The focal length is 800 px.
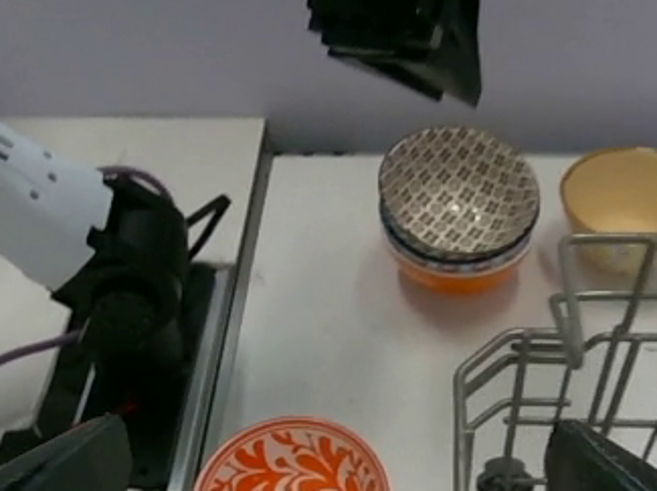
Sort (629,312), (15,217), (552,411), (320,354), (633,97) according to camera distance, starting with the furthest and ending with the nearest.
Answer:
(633,97)
(320,354)
(552,411)
(15,217)
(629,312)

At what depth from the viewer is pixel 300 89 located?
2.521 ft

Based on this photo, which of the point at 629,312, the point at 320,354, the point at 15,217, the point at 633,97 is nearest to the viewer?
the point at 629,312

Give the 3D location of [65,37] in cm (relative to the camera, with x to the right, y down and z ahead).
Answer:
(-23.9, -18.8, 76.0)

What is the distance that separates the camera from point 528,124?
763 millimetres

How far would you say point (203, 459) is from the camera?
0.533m

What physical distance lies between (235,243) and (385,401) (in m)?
0.199

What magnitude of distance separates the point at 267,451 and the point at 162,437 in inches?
3.63

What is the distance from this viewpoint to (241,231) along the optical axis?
2.244 feet

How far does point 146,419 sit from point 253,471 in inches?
4.12

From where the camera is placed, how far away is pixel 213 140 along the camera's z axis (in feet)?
2.544

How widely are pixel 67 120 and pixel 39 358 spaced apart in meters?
0.293

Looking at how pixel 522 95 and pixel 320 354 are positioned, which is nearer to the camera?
pixel 320 354

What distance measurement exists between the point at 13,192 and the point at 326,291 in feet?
0.864

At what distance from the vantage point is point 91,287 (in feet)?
1.589

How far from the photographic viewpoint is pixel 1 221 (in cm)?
45.3

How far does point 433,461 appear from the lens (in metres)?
0.519

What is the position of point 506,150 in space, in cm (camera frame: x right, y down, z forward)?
(13.3, -7.0, 60.1)

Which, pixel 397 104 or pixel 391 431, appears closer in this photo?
pixel 391 431

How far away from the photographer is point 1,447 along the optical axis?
569 mm

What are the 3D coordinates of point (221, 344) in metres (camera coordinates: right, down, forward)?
(-0.081, 0.076, 0.605)

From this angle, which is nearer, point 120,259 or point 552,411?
point 120,259

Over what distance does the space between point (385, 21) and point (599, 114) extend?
1.345 ft
